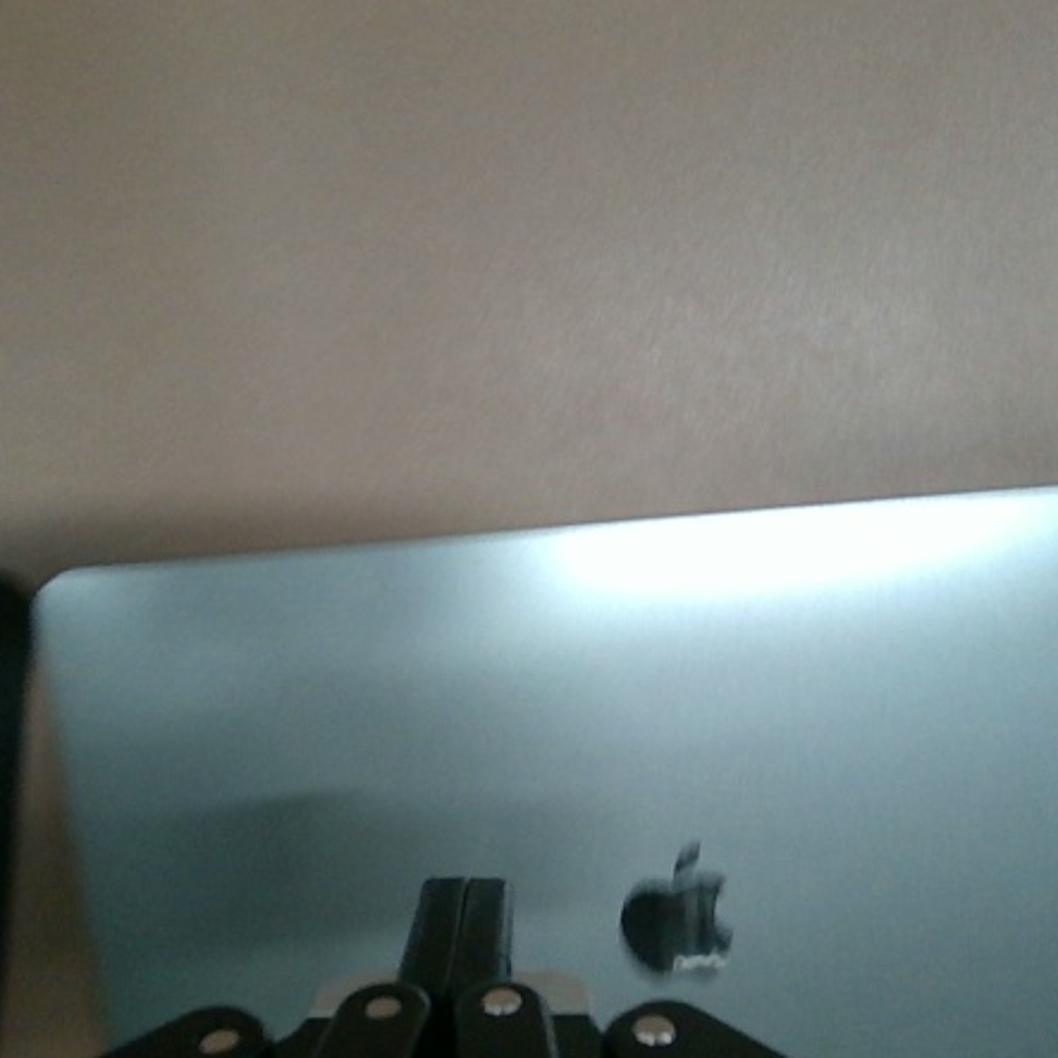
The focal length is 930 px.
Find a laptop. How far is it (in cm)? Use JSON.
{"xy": [882, 734], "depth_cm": 24.9}
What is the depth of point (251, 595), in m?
0.230
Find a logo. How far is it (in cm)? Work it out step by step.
Location: (669, 925)
Edge pixels: (639, 959), (720, 893)
Size in the image = √((720 - 639)² + (959 - 893)²) = 104 px
Actual size ≈ 2.9 cm
Depth = focal length × actual size / size in the image = 930 × 2.9 / 104 = 25.9 cm
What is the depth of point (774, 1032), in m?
0.258
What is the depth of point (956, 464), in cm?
24.6
